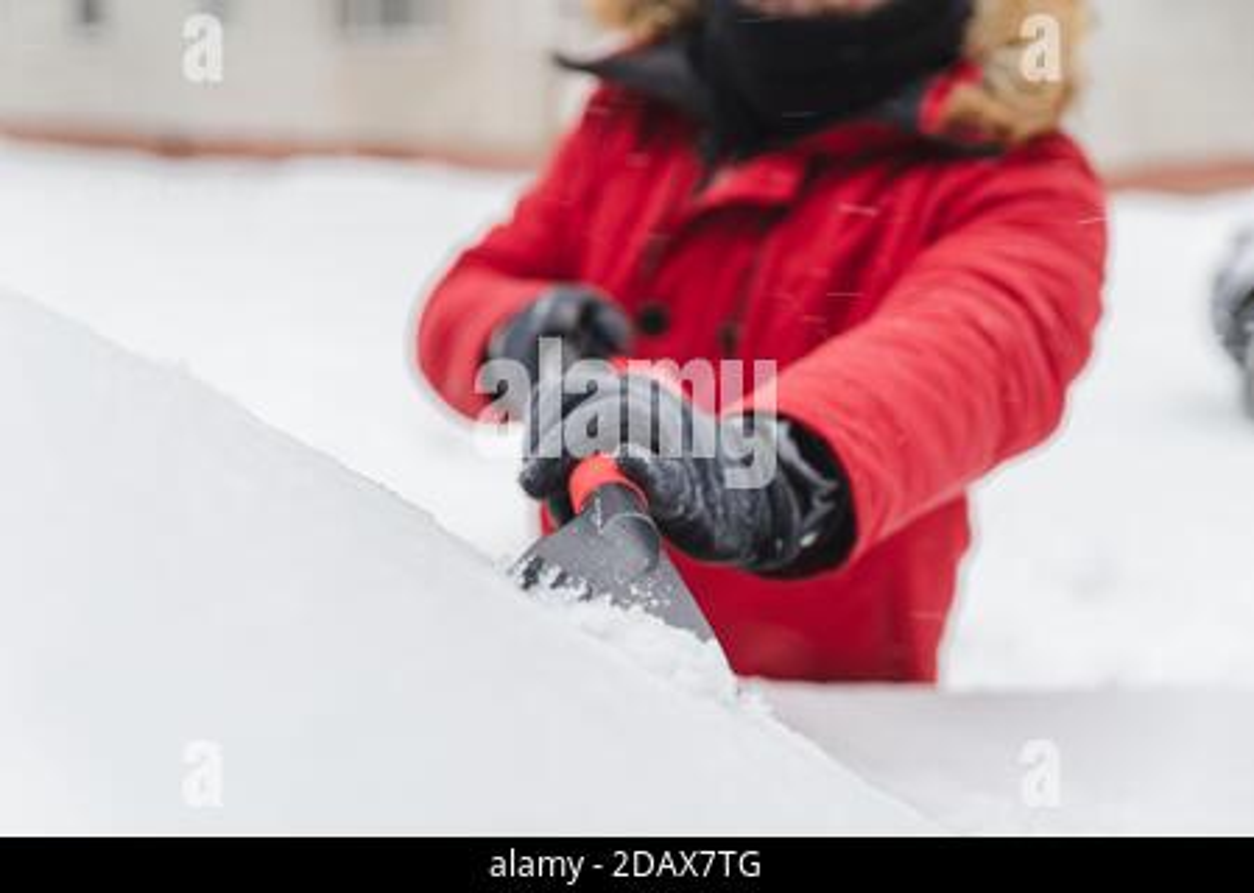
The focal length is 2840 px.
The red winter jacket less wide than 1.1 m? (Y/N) Y
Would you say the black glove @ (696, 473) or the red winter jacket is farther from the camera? The red winter jacket
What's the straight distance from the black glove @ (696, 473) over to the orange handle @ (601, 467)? 0.07 m
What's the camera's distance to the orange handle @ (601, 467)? 1.72 m
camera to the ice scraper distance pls 1.68 m
